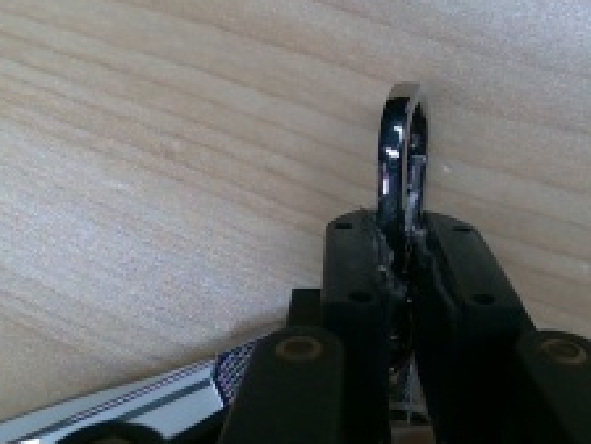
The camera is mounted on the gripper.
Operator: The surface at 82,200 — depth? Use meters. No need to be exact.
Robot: Looks like 0.12 m.
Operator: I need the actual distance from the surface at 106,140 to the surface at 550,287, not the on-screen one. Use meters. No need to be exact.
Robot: ~0.09 m
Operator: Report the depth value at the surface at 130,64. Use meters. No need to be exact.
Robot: The camera is 0.11 m from the surface at 130,64.
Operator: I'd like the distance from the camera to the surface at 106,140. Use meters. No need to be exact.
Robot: 0.11 m from the camera.
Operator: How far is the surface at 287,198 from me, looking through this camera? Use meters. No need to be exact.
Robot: Its depth is about 0.11 m.
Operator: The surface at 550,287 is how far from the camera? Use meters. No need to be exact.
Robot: The surface at 550,287 sits about 0.11 m away.
